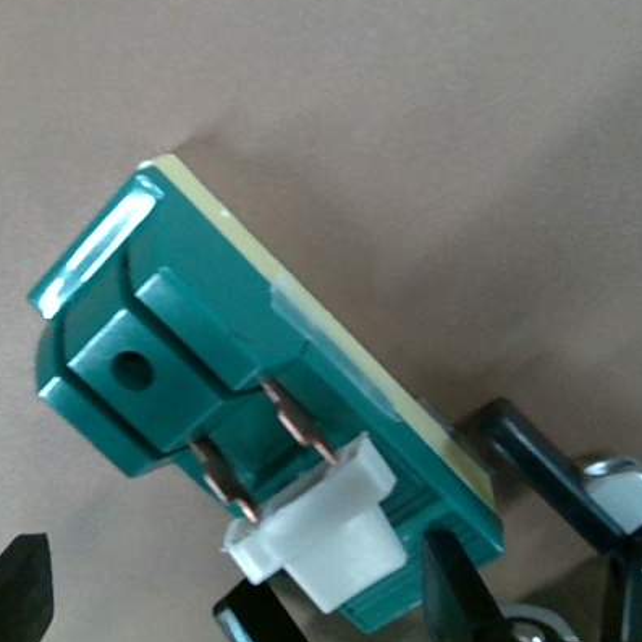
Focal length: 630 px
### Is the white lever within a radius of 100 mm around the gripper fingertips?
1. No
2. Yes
2

